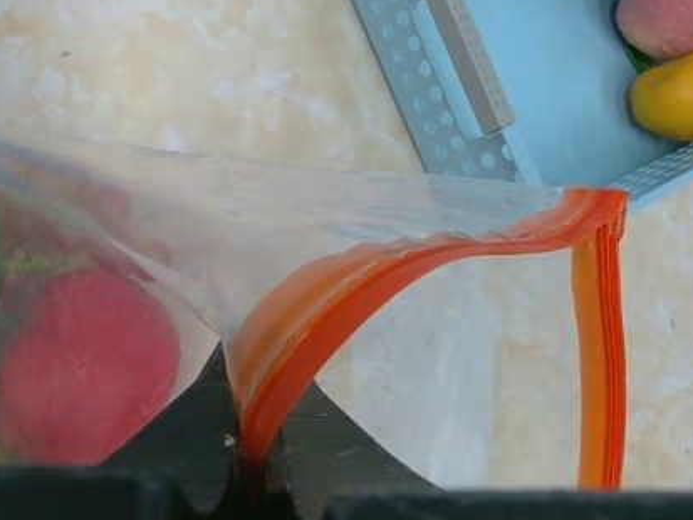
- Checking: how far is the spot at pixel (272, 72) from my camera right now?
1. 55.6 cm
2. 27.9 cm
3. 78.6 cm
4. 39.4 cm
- 4
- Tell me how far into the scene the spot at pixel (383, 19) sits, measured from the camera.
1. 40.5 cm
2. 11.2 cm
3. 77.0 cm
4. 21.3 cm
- 1
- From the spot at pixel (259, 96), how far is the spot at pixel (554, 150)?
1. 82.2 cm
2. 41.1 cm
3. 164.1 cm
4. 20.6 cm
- 4
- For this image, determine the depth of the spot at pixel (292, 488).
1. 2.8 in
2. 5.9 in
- 1
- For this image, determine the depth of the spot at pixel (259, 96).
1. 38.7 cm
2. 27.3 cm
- 1
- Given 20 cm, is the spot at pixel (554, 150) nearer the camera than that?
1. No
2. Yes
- 1
